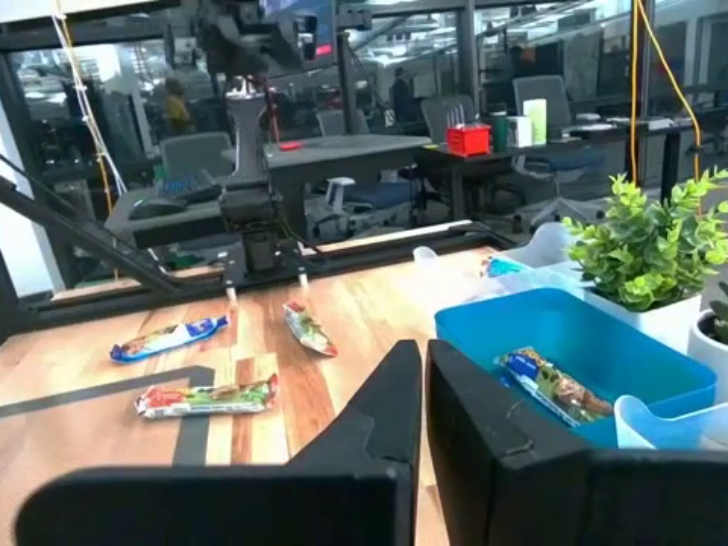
| far object the spot at pixel <247, 251> vs the spot at pixel <122, 112> | the spot at pixel <122, 112> |
| direct distance the spot at pixel <247, 251>–the spot at pixel <298, 396> | 343 millimetres |
| the spot at pixel <671, 247> → the spot at pixel <636, 217> length | 34 millimetres |
| farther from lens, the spot at pixel <671, 247> or the spot at pixel <298, 396> | the spot at pixel <298, 396> |
